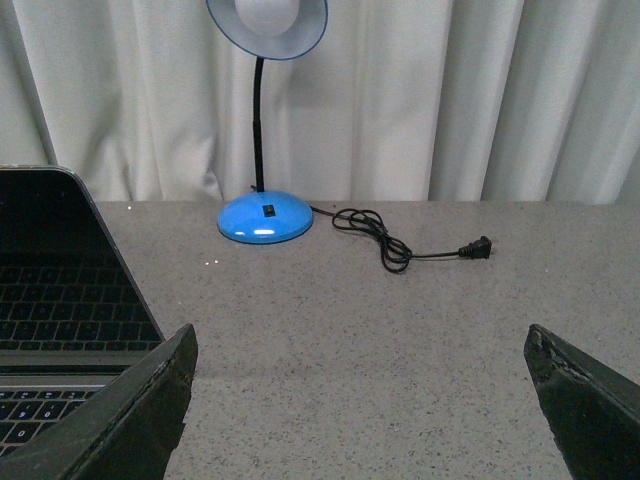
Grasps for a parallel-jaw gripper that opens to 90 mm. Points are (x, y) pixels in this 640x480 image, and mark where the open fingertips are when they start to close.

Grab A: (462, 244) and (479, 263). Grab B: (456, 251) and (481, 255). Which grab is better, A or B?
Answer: A

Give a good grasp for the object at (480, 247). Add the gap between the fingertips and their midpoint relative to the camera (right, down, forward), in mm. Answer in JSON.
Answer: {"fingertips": [[464, 244], [479, 263]], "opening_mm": 47, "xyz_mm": [198, 11, 520]}

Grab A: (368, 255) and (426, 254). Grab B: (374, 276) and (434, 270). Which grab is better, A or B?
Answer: A

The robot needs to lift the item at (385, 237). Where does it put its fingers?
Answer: [[372, 258], [409, 243]]

